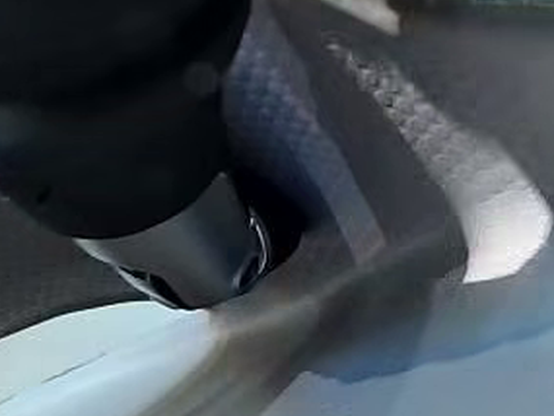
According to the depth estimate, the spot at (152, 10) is 7.0 cm from the camera.
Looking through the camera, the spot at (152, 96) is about 8.0 cm away.
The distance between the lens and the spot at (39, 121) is 7.8 cm.
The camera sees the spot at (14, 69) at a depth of 6.9 cm.
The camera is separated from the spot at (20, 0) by 6.2 cm.
